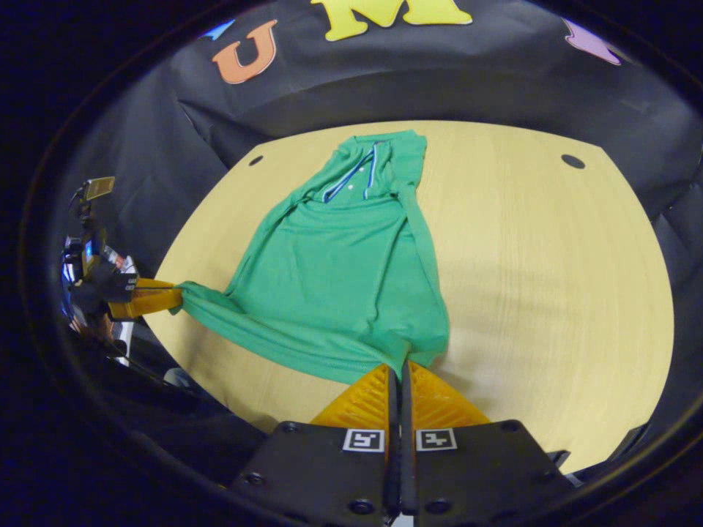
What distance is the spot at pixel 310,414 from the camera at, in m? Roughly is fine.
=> 0.20
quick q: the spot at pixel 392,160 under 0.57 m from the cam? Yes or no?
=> yes
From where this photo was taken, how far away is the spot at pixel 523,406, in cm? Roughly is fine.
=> 13
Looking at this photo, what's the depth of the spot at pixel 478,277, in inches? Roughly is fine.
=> 9
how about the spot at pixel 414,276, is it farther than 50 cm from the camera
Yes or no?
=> no
